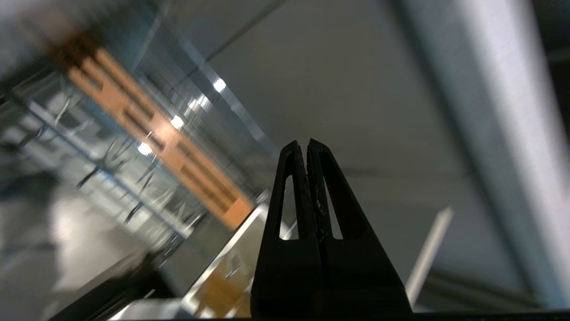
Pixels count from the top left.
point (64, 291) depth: 770 mm
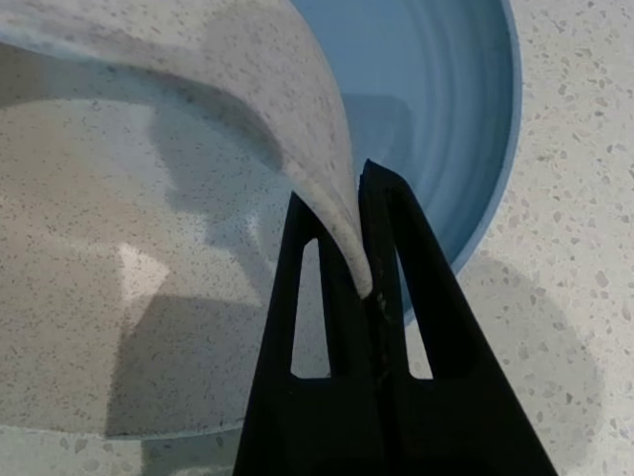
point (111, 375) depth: 168 mm
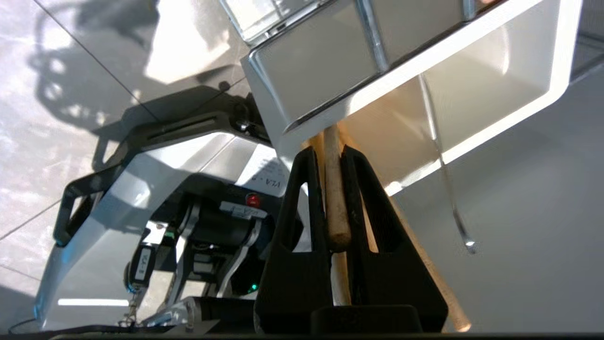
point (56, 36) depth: 586 mm
